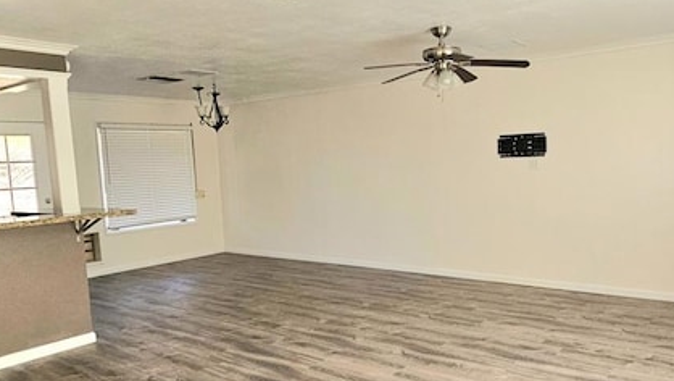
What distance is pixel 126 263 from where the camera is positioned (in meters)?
8.13

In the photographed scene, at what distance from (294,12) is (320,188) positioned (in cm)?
437

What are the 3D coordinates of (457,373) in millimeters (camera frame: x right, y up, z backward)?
(810, -1232, -3696)

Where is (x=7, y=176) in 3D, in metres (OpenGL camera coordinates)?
(-3.75, 0.14, -6.78)

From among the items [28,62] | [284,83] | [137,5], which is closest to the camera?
[137,5]

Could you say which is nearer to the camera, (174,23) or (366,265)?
(174,23)

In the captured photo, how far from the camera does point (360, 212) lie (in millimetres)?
7676

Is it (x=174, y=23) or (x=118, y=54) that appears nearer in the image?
(x=174, y=23)

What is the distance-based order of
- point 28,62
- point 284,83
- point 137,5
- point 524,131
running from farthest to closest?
1. point 284,83
2. point 524,131
3. point 28,62
4. point 137,5

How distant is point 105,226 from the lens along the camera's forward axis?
7.89m

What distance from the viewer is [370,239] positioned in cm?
761

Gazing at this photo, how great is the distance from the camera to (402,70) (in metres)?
6.41

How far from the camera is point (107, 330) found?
17.2 feet

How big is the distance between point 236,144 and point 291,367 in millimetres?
5672

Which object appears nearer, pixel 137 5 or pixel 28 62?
pixel 137 5

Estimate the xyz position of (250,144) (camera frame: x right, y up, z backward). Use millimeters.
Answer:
(-1324, 704, -8973)

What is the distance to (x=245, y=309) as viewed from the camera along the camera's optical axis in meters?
5.73

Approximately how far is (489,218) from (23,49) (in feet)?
15.5

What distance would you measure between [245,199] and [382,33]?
5.13 meters

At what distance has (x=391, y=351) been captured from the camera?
13.9 ft

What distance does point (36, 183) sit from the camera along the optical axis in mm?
7070

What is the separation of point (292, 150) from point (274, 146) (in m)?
0.37

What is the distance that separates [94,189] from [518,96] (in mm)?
5591
